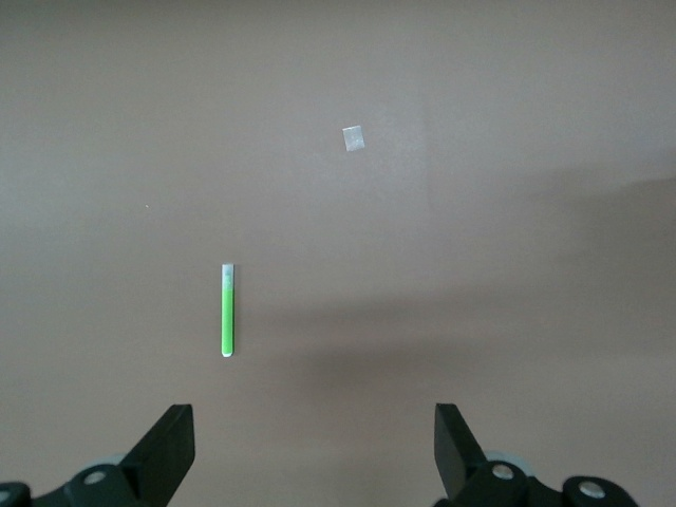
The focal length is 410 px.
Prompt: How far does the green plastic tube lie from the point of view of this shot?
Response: roughly 57.1 centimeters

